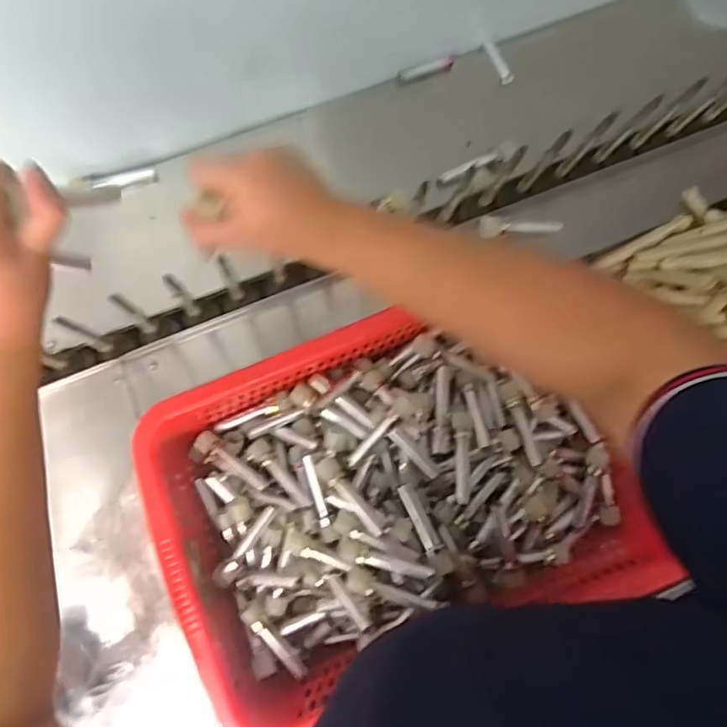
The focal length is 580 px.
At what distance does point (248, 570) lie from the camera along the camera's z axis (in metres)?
0.66

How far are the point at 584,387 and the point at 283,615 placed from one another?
17.92 inches

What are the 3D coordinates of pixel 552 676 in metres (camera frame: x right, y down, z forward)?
(0.096, 0.159, 0.312)

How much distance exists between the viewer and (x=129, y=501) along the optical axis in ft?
1.98

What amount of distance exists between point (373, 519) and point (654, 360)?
0.34 m

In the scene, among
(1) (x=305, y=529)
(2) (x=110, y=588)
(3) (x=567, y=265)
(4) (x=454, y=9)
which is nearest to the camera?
(3) (x=567, y=265)

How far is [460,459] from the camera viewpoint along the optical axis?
643 millimetres

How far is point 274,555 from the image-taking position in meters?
0.65

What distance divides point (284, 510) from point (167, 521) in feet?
0.42

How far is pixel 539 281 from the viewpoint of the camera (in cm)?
41.1

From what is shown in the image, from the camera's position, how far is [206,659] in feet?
1.89

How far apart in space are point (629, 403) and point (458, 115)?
46.2cm

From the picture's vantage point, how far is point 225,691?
574mm

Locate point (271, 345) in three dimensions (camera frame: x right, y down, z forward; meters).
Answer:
(-0.120, -0.024, 0.750)

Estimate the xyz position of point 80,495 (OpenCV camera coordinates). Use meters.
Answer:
(-0.300, 0.139, 0.610)

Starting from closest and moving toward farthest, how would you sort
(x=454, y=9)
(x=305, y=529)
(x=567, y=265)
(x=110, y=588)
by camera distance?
(x=567, y=265), (x=110, y=588), (x=305, y=529), (x=454, y=9)

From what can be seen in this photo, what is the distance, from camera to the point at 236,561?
641 millimetres

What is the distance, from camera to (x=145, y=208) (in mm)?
675

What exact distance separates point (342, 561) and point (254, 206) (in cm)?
40.1

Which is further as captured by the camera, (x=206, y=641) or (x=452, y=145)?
(x=452, y=145)

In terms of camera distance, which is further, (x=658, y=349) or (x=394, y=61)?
(x=394, y=61)

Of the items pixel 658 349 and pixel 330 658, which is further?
pixel 330 658

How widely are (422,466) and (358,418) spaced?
0.285ft
